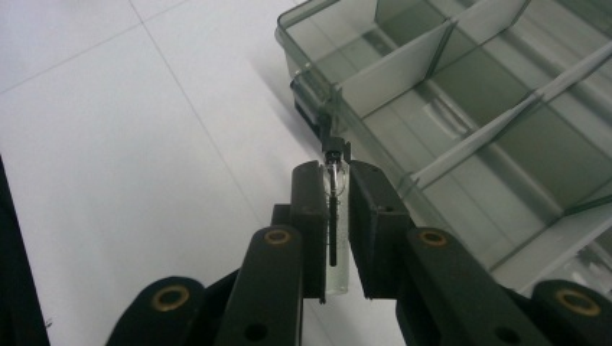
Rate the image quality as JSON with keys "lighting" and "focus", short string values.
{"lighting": "bright enough, slightly washed out", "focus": "a bit soft"}

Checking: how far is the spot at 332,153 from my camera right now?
It's 9.8 cm away.

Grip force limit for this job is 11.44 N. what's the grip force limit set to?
11.44 N

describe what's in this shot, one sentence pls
A black two-jaw gripper holds a small clear vial with a black cap over a white surface, next to a clear compartment box with dividers.

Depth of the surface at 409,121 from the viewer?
The depth is 16.8 cm.

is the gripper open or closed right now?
closed on a small vial

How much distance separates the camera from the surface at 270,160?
Roughly 16.7 cm from the viewpoint.

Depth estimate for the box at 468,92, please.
The depth is 15.5 cm.

